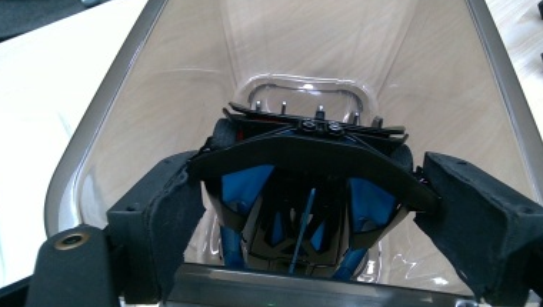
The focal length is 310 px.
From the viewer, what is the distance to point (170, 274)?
75 millimetres

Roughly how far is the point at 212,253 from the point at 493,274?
0.585 feet

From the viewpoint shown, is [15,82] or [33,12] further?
[33,12]

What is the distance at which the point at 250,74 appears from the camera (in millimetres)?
307

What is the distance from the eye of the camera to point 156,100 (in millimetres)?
291

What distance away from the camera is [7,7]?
1437mm

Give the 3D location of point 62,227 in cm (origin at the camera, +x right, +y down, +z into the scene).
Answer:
(-5.4, 1.9, 8.2)

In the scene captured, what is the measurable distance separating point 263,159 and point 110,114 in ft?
0.216

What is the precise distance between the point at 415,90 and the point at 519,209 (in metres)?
0.245

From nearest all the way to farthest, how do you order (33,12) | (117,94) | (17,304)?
(17,304)
(117,94)
(33,12)

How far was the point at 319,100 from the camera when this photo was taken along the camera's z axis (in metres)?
0.286

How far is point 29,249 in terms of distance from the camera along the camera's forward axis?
220mm

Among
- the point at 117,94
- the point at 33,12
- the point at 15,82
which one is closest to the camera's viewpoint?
the point at 117,94

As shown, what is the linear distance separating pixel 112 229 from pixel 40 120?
11.10 inches

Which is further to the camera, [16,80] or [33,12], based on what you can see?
[33,12]

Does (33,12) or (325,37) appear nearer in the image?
(325,37)

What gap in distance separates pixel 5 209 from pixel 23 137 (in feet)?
0.222

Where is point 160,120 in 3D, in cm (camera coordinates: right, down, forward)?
(-9.8, -2.9, 27.9)

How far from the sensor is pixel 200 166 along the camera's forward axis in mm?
84

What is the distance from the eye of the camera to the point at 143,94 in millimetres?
296

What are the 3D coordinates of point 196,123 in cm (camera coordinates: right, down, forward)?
(-6.6, -2.6, 27.6)

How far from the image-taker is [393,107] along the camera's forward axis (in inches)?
11.34

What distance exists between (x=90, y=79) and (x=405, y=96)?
0.306m
